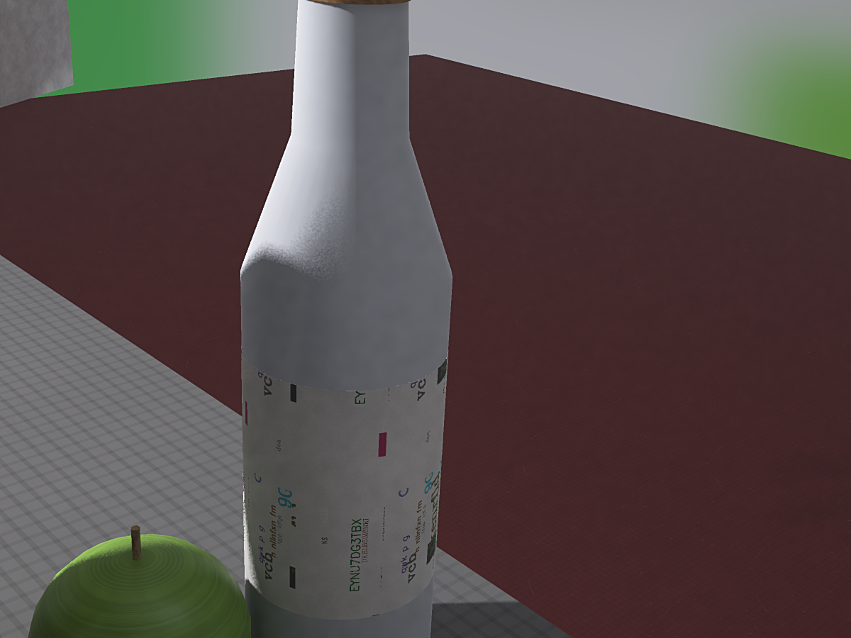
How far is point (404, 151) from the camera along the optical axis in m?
0.308

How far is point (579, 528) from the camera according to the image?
2072mm

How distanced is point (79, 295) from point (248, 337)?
2762mm

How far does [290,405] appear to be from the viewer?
12.42 inches

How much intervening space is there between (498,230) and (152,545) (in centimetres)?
330.5

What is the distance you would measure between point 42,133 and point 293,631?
14.390 feet

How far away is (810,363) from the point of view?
278.9 centimetres

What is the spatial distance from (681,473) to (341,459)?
80.30 inches

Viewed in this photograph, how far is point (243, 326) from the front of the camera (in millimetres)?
325

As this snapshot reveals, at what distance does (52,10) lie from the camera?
4987 millimetres

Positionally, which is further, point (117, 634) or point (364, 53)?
point (117, 634)

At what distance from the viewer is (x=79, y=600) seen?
0.319 meters

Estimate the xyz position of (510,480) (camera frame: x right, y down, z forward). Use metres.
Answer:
(0.162, 0.309, 2.215)

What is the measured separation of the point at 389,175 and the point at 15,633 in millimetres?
210

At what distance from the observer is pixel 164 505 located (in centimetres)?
46.5

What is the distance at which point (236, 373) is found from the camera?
8.472 feet

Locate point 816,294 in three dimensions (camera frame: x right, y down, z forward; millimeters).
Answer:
(1089, -68, 3223)

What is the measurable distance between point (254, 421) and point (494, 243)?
318.3 cm

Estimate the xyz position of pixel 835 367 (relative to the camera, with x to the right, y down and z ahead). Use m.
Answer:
(0.983, 0.116, 2.773)

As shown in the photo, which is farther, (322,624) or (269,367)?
(322,624)

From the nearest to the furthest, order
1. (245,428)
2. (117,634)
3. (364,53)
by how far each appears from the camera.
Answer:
1. (364,53)
2. (117,634)
3. (245,428)

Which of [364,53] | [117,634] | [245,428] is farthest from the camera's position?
[245,428]

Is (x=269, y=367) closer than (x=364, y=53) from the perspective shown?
No
